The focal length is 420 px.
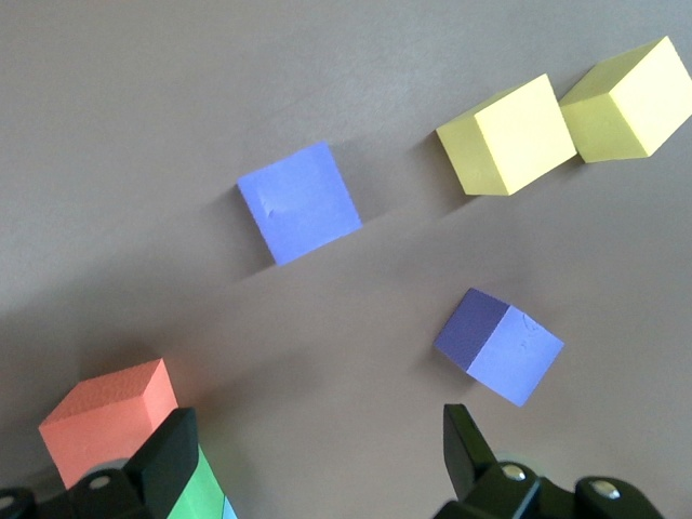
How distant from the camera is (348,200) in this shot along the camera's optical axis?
0.269 metres

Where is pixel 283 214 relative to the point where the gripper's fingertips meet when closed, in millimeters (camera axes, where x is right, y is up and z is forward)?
(-29, 89, 97)

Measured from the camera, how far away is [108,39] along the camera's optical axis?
27.5 centimetres

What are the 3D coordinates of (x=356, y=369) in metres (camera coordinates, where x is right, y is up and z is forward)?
(0.007, -0.090, 0.349)

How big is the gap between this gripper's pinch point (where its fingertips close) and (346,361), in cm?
18.4

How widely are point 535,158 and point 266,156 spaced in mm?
191

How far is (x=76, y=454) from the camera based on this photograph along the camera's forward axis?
25.4 cm

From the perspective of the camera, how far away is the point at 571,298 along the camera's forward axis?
38.6 centimetres

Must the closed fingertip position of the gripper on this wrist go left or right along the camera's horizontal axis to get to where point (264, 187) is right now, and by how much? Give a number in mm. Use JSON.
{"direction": "left", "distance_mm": 41}

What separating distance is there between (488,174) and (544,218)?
102mm

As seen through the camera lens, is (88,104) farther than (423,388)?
No

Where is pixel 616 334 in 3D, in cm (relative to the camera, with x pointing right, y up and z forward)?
(26.1, -7.1, 40.4)

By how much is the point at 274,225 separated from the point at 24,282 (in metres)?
0.181

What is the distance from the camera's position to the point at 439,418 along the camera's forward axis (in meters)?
0.375

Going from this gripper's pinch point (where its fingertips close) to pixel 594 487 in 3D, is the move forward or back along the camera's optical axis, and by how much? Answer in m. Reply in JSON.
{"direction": "back", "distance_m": 0.067}

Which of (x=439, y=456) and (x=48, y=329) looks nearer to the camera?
(x=48, y=329)

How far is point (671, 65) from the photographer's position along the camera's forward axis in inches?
11.87

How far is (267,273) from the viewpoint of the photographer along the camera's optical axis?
32.1 centimetres

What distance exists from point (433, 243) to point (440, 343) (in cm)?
8.4

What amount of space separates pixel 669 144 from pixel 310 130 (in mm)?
333

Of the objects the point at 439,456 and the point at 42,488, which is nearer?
the point at 42,488

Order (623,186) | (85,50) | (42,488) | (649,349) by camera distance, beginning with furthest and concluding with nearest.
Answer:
(649,349) → (623,186) → (42,488) → (85,50)

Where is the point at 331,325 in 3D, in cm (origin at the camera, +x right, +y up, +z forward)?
(-1.4, -5.2, 33.9)

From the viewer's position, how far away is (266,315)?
0.326 meters

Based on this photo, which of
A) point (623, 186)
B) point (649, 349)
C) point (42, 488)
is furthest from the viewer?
point (649, 349)

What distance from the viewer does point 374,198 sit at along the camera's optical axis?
13.01 inches

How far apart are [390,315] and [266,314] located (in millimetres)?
102
